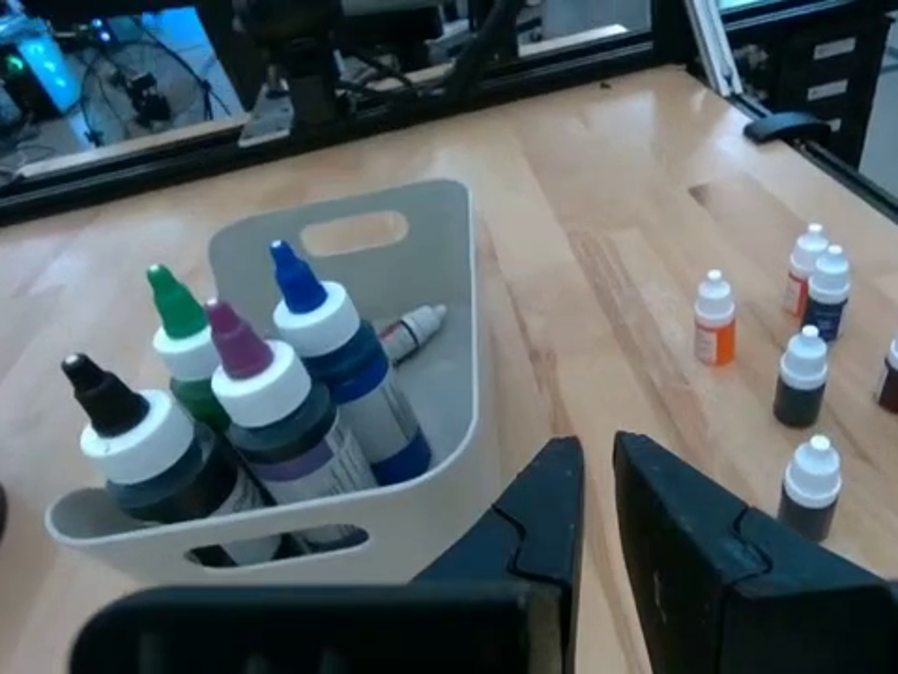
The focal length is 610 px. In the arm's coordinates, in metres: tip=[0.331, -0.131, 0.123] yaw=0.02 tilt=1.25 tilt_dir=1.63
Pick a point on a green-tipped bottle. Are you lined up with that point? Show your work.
Green-tipped bottle: pixel (184, 345)
Spot straight below the gripper: below the picture
Gap right in the picture ≈ -0.132 m
Gap up in the picture ≈ 0.083 m
Picture right, in the arm's axes = (cos(yaw), sin(yaw)) = (cos(0.02), sin(0.02)) = (1.000, 0.020)
Picture up, in the arm's axes = (-sin(yaw), cos(yaw)) = (-0.020, 1.000)
Move = gap right × picture right + gap up × picture up = -0.132 × (1.000, 0.020) + 0.083 × (-0.020, 1.000) = (-0.134, 0.080) m
Goal = tip + move = (0.331, -0.131) + (-0.134, 0.080) = (0.197, -0.051) m
Length of the move = √((-0.134)² + 0.080²) = 0.156 m
Lined up (within 0.02 m)? 0.156 ≥ 0.02, so no
